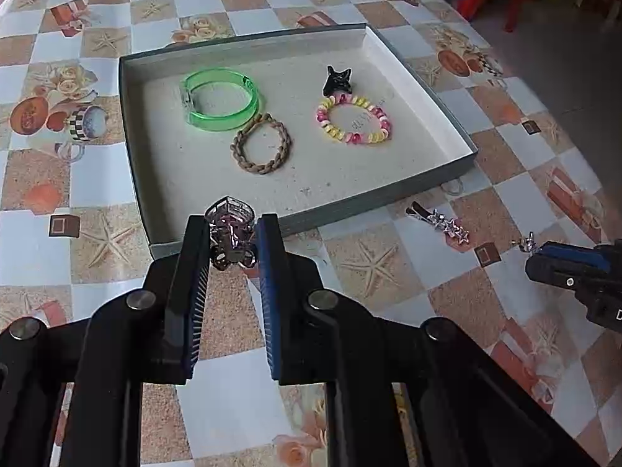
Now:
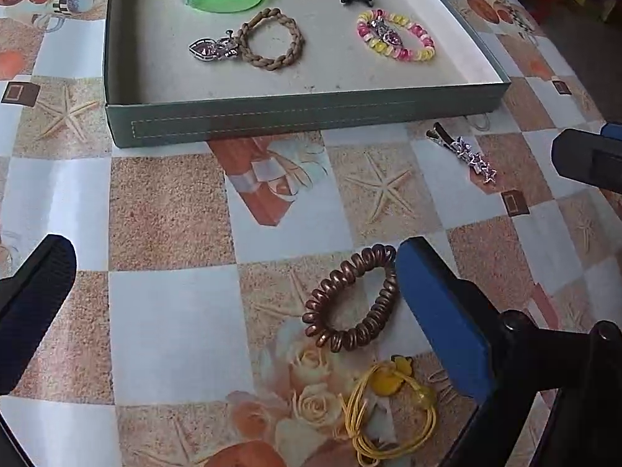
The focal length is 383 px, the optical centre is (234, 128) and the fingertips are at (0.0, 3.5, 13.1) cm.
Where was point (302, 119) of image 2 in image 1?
[304, 226]
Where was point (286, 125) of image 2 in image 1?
[290, 229]
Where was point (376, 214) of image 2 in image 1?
[368, 290]
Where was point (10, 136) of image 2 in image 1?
[66, 266]
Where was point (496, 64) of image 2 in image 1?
[464, 135]
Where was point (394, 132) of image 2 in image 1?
[379, 216]
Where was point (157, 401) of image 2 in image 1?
[223, 451]
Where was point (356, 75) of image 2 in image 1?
[342, 168]
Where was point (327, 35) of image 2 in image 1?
[311, 129]
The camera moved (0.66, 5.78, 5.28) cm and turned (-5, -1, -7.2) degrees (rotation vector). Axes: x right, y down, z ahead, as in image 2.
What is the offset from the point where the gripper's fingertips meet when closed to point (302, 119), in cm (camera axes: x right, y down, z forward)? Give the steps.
Match in image 1: (304, 226)
Lens distortion: small
Corrected for the turn = (304, 226) rotated by (5, 1, 7.2) degrees = (299, 200)
Shift in y = 200 - 119 = 81 px
Pixels from centre = 200 - 128 = 72 px
Depth = (focal length * move down - pixels from centre * move ahead) / shift = (383 * 5.78 - 72 * 5.28) / 81 = (2213.74 - 380.16) / 81 = 1833.58 / 81 = 22.6 cm
Right of the camera = (x - centre x) * depth / focal length = (302 - 234) * 22.6 / 383 = 4.0 cm
Down from the camera = (y - centre y) * depth / focal length = (119 - 128) * 22.6 / 383 = -0.5 cm
Offset = (right, down, depth) - fingertips = (4.0, -0.5, 22.6) - (0.0, 3.5, 13.1) = (4.0, -4.0, 9.5) cm
Between the fingers? no
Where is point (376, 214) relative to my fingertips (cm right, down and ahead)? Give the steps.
Match in image 1: (368, 290)
Lens distortion: too large to triangulate
Depth ~ 20.4 cm
Right of the camera ~ 8.1 cm
Down from the camera ~ 4.9 cm
Offset = (right, down, depth) - fingertips = (8.1, 4.9, 20.4) - (0.0, 3.5, 13.1) = (8.1, 1.4, 7.3) cm
Between the fingers? no
